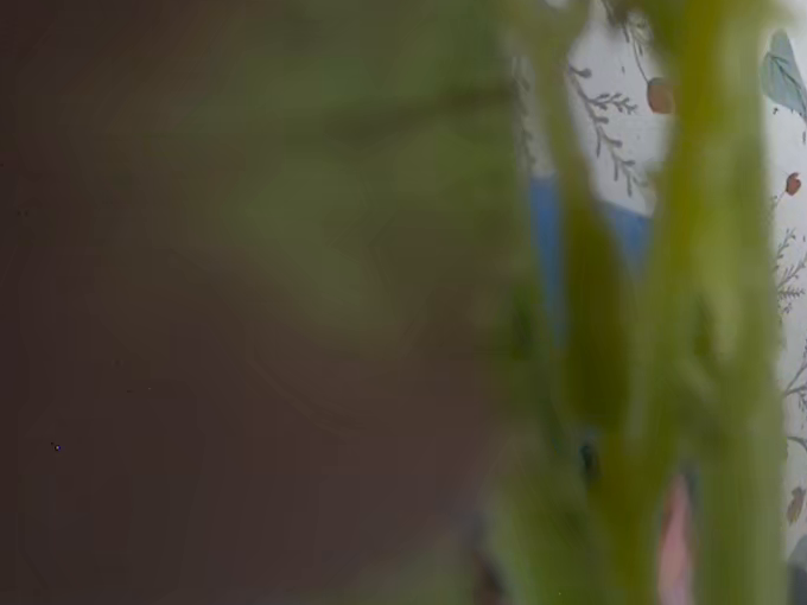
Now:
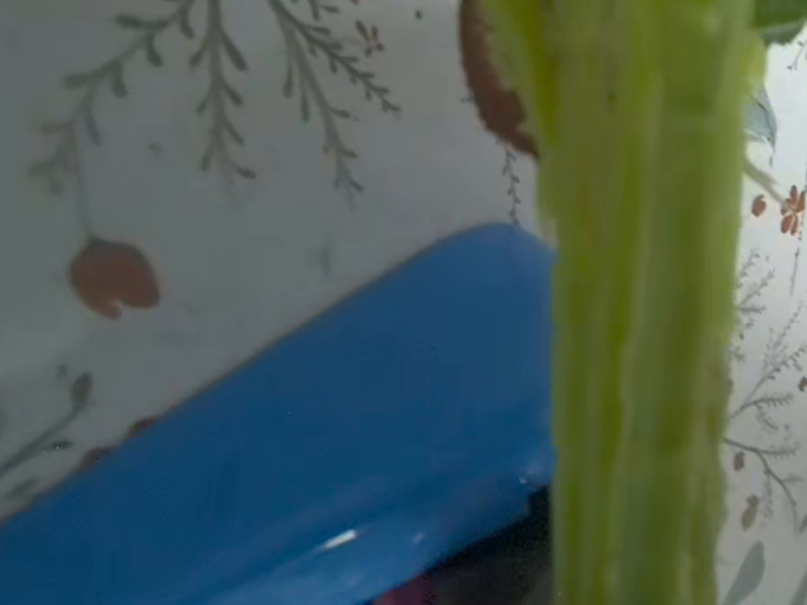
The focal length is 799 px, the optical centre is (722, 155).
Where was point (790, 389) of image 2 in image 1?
out of view
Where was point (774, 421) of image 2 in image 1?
out of view
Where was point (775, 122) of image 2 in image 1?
out of view
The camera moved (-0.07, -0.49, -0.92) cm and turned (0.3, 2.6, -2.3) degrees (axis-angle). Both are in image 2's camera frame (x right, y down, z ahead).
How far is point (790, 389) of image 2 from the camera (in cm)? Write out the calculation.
Match in image 1: out of view, so can't triangulate
Depth ≈ 26.9 cm
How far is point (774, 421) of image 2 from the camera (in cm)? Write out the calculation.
Match in image 1: out of view, so can't triangulate
Depth ≈ 26.1 cm
